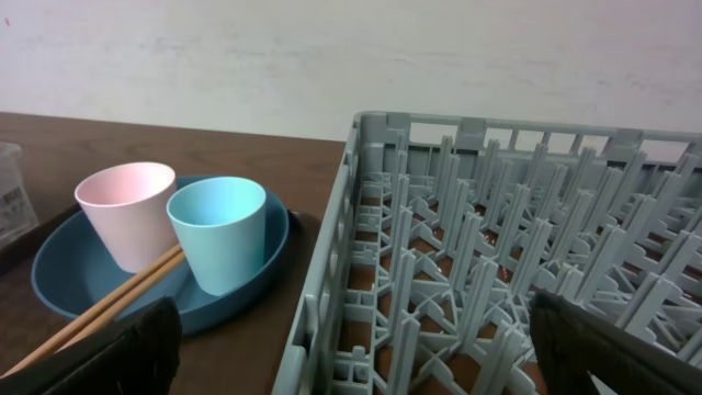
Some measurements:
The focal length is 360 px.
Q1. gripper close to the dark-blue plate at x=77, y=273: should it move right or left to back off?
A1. right

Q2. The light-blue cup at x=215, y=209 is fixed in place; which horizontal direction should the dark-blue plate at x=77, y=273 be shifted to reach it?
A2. right

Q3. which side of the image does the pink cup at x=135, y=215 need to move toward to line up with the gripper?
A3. right

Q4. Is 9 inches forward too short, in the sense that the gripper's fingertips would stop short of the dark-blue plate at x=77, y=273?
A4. no

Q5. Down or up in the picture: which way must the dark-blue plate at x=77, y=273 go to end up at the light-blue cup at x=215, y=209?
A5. up

